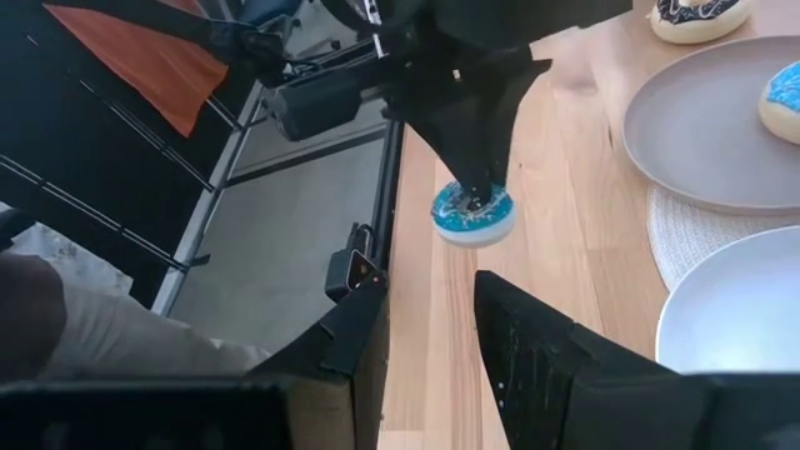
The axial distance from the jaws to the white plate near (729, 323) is 126mm.
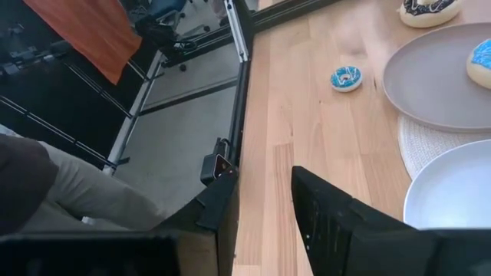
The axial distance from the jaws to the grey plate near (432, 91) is 246mm.
